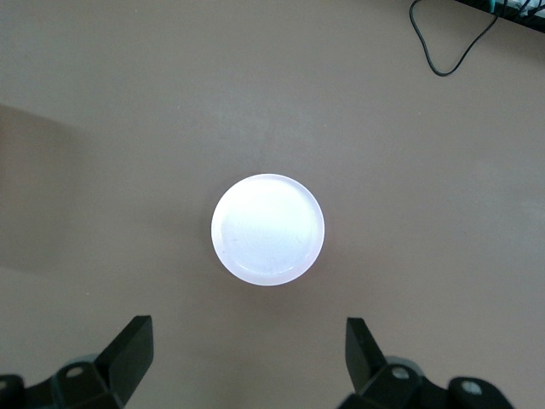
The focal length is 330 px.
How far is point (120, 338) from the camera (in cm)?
12.7
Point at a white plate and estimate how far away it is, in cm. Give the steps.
Position in the image: (267, 219)
Edge pixels: (211, 229), (324, 229)
Apparent span = 324 - 211 = 113 px
Physical span ≈ 18.5 cm
Depth = focal length · physical span / apparent span = 330 · 18.5 / 113 = 54.0 cm
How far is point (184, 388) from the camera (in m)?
0.582
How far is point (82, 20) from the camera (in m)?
0.515
